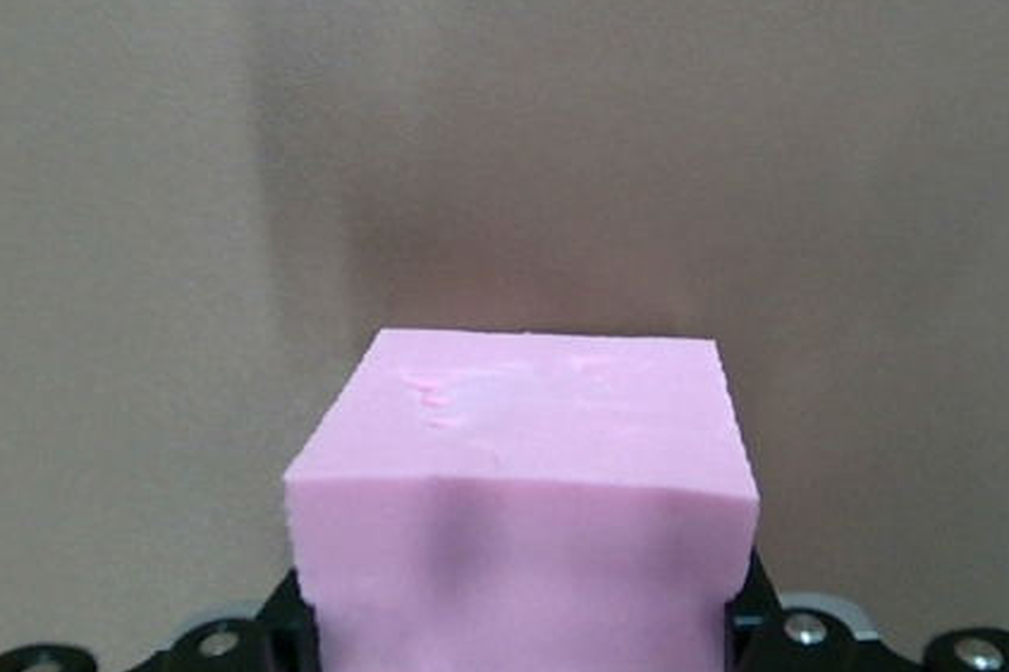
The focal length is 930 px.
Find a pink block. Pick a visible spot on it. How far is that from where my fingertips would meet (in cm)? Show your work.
Where the fingertips would meet: pixel (535, 541), depth: about 16.4 cm
Pink block: pixel (524, 510), depth: about 12.0 cm
Forward = object depth - fingertip depth = 12.0 - 16.4 = -4.4 cm
Right of the fingertips: about 0.1 cm
Down from the fingertips: about -2.0 cm
Straight-line distance = sqrt(forward^2 + right^2 + down^2) = sqrt((-4.4)^2 + 0.1^2 + (-2.0)^2) = 4.8 cm
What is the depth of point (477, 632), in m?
0.124
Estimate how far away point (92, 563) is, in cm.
18.0
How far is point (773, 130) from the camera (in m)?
0.174
